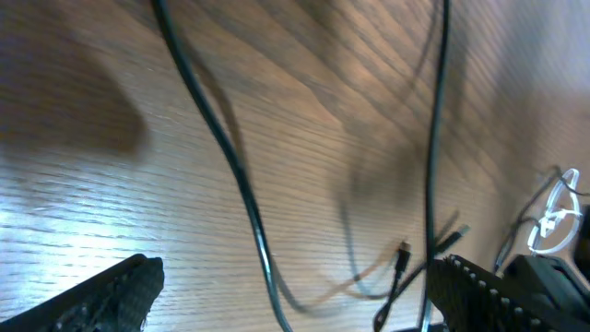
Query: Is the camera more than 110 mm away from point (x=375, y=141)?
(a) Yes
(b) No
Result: a
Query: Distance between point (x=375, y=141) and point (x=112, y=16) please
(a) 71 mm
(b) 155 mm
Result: b
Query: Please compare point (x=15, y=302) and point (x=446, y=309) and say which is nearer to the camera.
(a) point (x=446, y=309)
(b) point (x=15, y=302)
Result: a
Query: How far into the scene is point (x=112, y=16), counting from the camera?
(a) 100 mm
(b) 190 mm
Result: a
